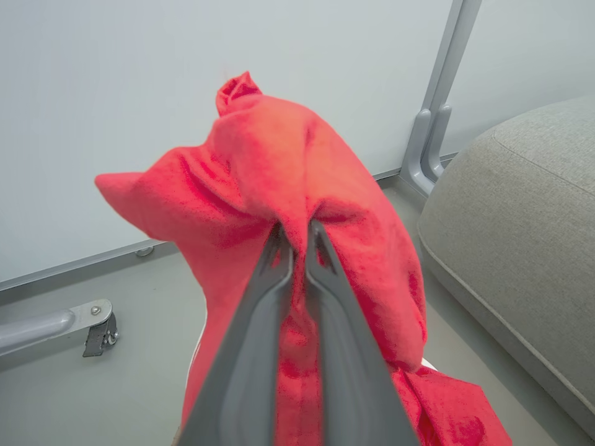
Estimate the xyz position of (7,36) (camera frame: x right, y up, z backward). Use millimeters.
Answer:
(-326, 209, -306)

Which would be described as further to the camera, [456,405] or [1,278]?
[1,278]

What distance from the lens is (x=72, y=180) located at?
1.453 ft

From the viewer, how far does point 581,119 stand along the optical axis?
416 mm

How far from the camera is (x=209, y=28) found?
15.56 inches

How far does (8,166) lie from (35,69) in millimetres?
145

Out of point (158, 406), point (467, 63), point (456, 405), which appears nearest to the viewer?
point (456, 405)

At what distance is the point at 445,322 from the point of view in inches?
22.30

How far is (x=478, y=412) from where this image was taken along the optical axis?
0.29m

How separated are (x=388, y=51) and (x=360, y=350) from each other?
2.020 feet

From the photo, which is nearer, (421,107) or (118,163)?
(118,163)

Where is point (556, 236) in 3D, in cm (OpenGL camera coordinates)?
(30.7, -1.7, -35.7)

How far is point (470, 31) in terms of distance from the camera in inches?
23.64

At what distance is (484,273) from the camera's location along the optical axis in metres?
0.45

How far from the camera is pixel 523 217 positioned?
0.38 meters

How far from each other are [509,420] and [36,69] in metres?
0.81

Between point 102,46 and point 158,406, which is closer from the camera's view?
point 102,46

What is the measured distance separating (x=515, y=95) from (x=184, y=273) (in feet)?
3.13

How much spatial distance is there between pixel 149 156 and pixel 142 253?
0.27 metres

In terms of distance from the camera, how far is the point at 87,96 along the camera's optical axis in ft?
1.25

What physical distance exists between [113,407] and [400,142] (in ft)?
2.50

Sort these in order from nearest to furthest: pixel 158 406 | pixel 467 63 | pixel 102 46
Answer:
pixel 102 46, pixel 158 406, pixel 467 63

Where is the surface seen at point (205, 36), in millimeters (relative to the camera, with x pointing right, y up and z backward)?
(-126, 256, -400)
